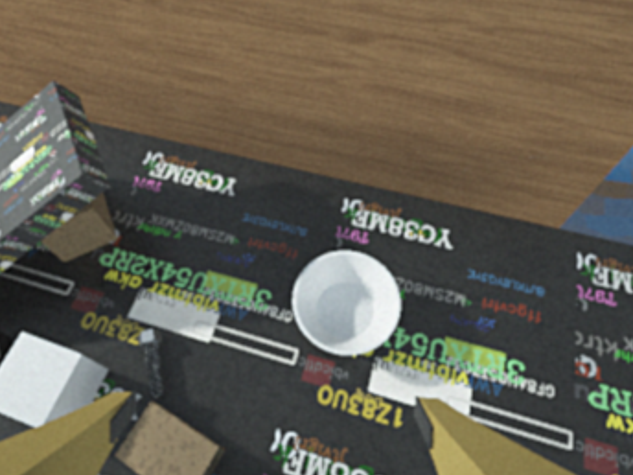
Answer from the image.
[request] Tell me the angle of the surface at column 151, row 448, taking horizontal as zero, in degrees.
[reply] 0°
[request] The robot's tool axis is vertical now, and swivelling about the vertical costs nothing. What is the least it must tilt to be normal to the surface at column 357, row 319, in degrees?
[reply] 1°
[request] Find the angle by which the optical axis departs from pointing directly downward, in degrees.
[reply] 26°
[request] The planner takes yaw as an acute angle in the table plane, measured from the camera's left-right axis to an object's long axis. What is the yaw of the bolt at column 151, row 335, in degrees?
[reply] 74°
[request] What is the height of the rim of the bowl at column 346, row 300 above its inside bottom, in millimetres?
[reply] 23 millimetres
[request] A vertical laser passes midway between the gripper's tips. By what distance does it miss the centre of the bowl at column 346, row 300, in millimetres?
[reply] 108 millimetres
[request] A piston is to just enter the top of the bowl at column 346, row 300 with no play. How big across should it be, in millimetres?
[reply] 78 millimetres
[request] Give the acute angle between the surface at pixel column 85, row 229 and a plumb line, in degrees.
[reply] 0°
